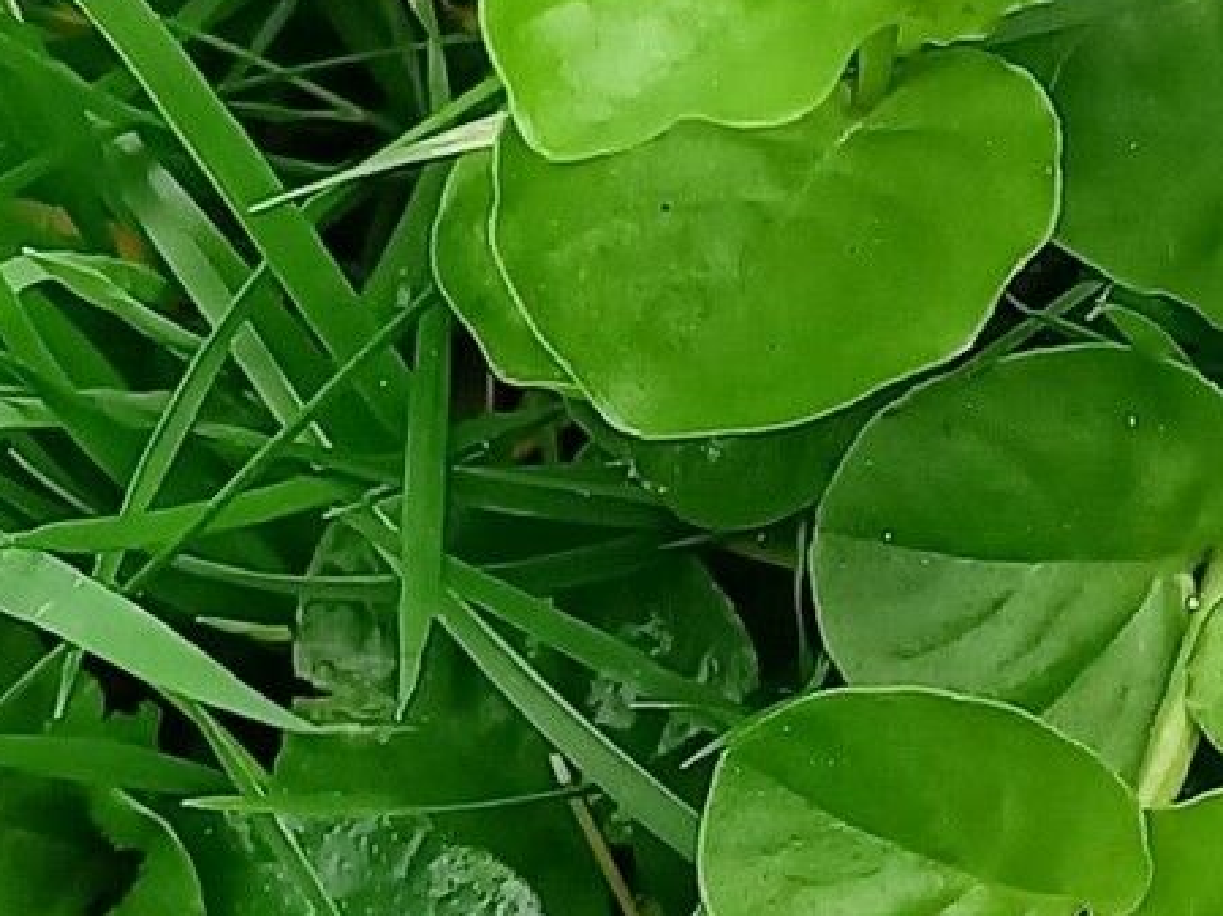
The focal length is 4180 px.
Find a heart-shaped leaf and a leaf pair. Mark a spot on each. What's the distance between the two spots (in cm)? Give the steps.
Heart-shaped leaf: pixel (784, 248), depth ≈ 18.6 cm
Leaf pair: pixel (985, 903), depth ≈ 19.2 cm
Gap in the image plane ≈ 3.1 cm
Depth gap = 19.2 − 18.6 = 0.6 cm
Distance = √(gap in the image plane² + depth gap²) = √(3.1² + 0.6²) = 3.2 cm
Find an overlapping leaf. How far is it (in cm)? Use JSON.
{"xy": [1034, 534], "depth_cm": 19.8}
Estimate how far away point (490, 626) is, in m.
0.220
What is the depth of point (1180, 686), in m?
0.198
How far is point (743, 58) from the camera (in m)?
0.179
